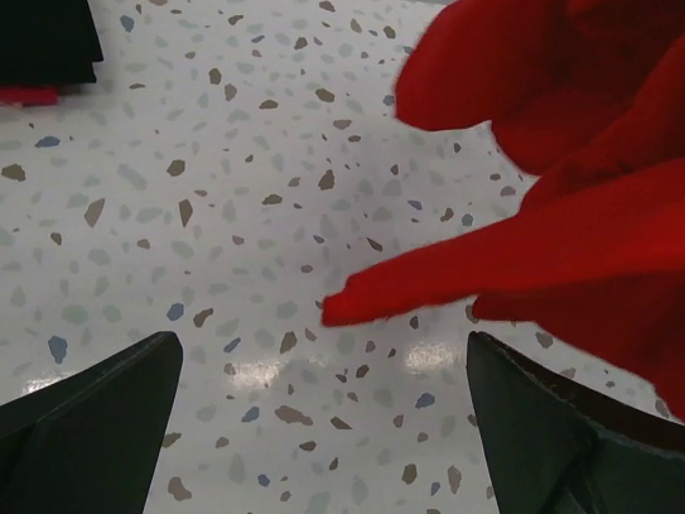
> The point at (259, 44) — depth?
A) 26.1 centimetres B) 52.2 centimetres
B) 52.2 centimetres
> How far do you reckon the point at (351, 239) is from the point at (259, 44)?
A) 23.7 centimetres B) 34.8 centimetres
A) 23.7 centimetres
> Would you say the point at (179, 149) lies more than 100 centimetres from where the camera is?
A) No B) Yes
A) No
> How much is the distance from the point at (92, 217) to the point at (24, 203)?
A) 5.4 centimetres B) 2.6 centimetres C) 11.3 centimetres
A) 5.4 centimetres
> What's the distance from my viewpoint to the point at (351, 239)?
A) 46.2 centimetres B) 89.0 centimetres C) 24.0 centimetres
A) 46.2 centimetres
